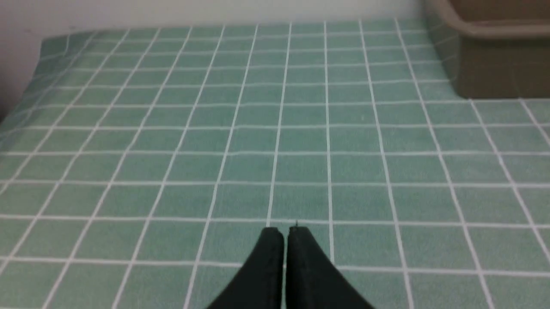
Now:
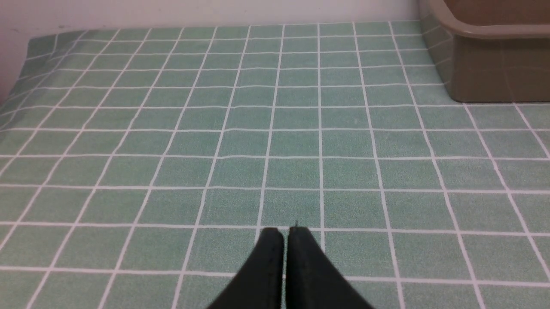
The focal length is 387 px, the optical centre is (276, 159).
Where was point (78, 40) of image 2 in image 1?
[89, 40]
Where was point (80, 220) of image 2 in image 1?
[96, 214]
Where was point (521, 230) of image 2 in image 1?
[526, 222]
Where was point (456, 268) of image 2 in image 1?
[462, 258]
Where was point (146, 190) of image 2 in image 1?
[159, 185]
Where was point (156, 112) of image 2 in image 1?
[167, 110]
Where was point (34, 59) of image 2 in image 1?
[47, 59]
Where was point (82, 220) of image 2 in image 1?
[99, 214]
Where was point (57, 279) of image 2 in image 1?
[77, 269]
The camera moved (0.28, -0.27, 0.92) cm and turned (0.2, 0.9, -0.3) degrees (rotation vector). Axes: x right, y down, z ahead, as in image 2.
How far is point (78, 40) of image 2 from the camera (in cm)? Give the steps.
In image 1: (89, 40)
Lens distortion: small
Corrected for the turn = (89, 40) rotated by (-0.2, -0.9, 0.3) degrees = (82, 40)
Shift in x = 82 − 78 = 4 px, too small to triangulate
Depth ≈ 55.8 cm
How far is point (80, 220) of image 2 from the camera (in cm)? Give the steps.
In image 1: (96, 214)
Lens distortion: small
Corrected for the turn = (96, 214) rotated by (-0.2, -0.9, 0.3) degrees = (88, 215)
Shift in x = 88 − 80 = 8 px, too small to triangulate
Depth ≈ 31.6 cm
